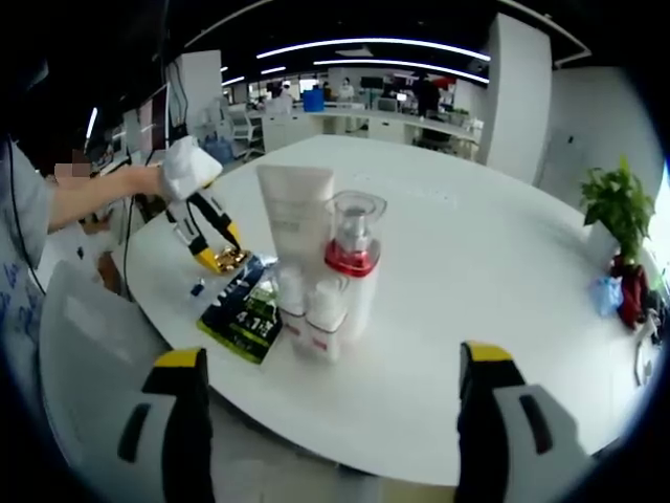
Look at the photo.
the upright bottles seen at x=318, y=272 camera distance	162 mm.
the upright bottles seen at x=318, y=272 distance from the point at x=324, y=122	3158 mm.
the point at x=491, y=184 depth	637 mm.
farther from viewpoint the point at x=187, y=259 vs the point at x=306, y=214	The point at x=187, y=259.
distance camera to the point at x=163, y=215	490 mm.
shallower of the point at x=267, y=371 and the point at x=324, y=122	The point at x=267, y=371.
